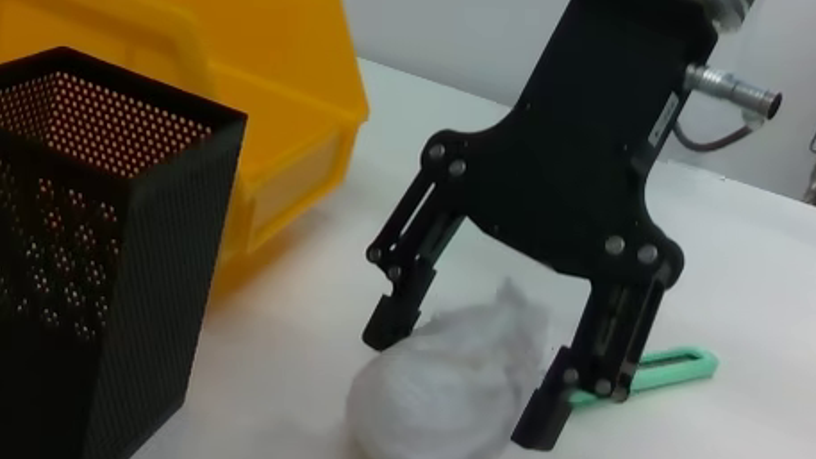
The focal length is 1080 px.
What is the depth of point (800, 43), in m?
2.375
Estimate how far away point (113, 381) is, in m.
0.311
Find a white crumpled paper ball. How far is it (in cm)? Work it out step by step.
Location: (450, 406)
Opposite edges: (368, 456), (548, 330)
Span in the image = √((548 - 368)² + (456 - 330)²) = 220 px
Physical span ≈ 7.3 cm
Depth = focal length × physical span / span in the image = 1080 × 7.3 / 220 = 35.8 cm
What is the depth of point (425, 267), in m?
0.368
